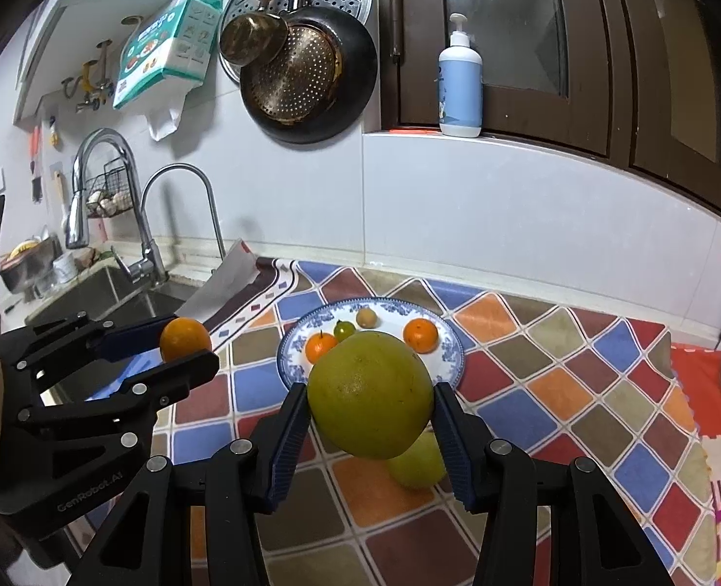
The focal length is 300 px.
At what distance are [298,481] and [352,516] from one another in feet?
0.185

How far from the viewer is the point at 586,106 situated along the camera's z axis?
0.933 ft

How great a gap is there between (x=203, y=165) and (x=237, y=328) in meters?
0.356

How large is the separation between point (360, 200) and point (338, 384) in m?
0.378

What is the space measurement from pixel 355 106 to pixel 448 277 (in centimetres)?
28.2

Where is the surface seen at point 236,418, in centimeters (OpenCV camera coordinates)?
(-13.0, 12.9, 27.3)

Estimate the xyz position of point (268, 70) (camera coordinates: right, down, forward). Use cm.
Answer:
(-13.5, -32.2, 33.0)

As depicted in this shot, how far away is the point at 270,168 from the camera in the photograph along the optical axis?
463mm

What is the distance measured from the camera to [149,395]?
95 millimetres

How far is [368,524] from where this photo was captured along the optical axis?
181 millimetres

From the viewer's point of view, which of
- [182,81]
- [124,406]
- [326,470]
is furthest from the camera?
[182,81]

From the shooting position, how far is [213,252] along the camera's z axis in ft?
1.968

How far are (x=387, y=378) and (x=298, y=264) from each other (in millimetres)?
422

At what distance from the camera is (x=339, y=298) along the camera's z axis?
18.71 inches

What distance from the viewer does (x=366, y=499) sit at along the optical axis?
20.1cm

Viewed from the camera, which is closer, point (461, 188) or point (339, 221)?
point (461, 188)

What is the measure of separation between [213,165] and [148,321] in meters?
0.479

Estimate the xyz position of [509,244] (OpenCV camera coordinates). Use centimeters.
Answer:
(20.8, -7.0, 38.1)

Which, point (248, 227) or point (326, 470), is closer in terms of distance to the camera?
point (326, 470)

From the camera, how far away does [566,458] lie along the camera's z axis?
0.676 feet

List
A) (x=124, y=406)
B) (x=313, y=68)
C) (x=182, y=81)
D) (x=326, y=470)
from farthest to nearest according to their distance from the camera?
(x=182, y=81)
(x=313, y=68)
(x=326, y=470)
(x=124, y=406)

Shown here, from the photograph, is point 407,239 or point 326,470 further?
point 407,239

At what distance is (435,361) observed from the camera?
333 millimetres
